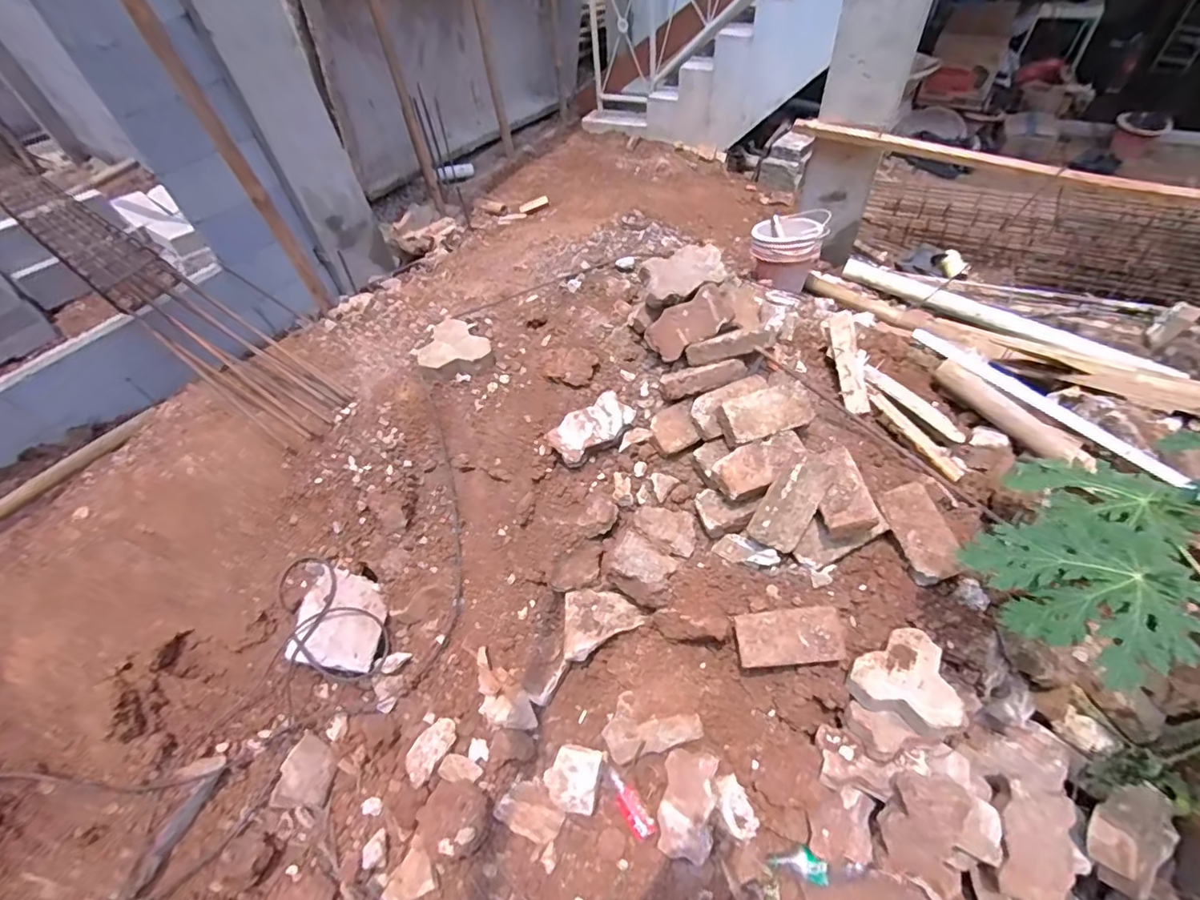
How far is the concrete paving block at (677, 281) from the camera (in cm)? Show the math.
Edge pixels: (643, 289), (722, 259)
Real size ≈ 21.4 cm
Size in the image = √((722 - 643)² + (289 - 259)²) = 85 px
Focal length ≈ 530 px
Depth = focal length · real size / size in the image = 530 · 21.4 / 85 = 133.4 cm
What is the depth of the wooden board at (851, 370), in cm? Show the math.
Edge pixels: (837, 313), (863, 414)
Real size ≈ 27.1 cm
Size in the image = √((863 - 837)² + (414 - 313)²) = 104 px
Depth = focal length · real size / size in the image = 530 · 27.1 / 104 = 138.1 cm
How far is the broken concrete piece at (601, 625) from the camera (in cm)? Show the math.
Edge pixels: (563, 623), (643, 623)
Real size ≈ 20.2 cm
Size in the image = 643 - 563 = 80 px
Depth = focal length · real size / size in the image = 530 · 20.2 / 80 = 133.8 cm
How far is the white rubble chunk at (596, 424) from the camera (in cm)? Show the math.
Edge pixels: (557, 453), (628, 405)
Real size ≈ 22.5 cm
Size in the image = √((628 - 557)² + (453 - 405)²) = 86 px
Depth = focal length · real size / size in the image = 530 · 22.5 / 86 = 138.7 cm
